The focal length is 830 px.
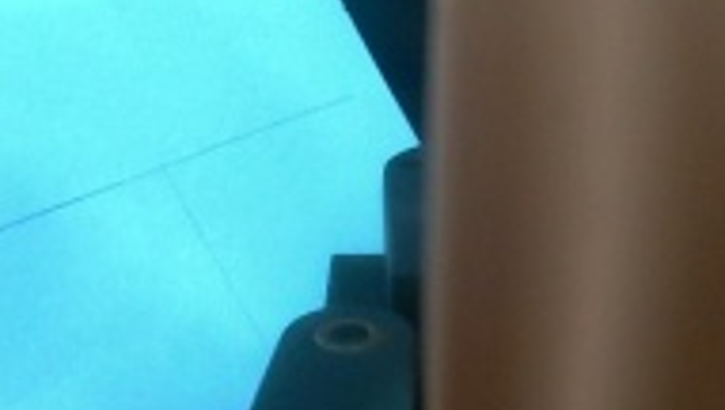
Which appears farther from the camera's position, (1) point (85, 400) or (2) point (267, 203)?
(2) point (267, 203)

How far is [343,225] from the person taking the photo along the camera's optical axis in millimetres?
403

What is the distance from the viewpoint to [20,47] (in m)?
0.28

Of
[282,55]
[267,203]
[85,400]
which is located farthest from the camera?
[282,55]

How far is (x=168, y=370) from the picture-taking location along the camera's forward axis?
0.27m

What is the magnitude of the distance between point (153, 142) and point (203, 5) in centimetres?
9.9

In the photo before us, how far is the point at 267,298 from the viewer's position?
32.6 centimetres

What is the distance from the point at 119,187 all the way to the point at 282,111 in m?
0.13

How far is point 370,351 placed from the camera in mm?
80

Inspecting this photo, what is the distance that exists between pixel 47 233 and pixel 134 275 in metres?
0.03

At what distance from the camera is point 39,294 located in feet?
0.78

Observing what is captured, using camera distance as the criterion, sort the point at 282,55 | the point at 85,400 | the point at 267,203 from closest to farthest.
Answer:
the point at 85,400, the point at 267,203, the point at 282,55

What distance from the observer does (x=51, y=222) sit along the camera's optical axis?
25.3 centimetres

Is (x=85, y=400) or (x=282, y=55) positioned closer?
(x=85, y=400)

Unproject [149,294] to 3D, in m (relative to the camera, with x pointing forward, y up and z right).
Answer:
(0.273, -0.030, -0.069)

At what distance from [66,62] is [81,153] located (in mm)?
36

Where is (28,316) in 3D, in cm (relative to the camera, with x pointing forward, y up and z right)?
(23.1, -3.1, -9.2)

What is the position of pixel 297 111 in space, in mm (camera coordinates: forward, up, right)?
(417, 45, -31)

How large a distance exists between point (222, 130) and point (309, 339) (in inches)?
10.94

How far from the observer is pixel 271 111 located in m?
0.39

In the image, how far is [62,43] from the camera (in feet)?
0.97
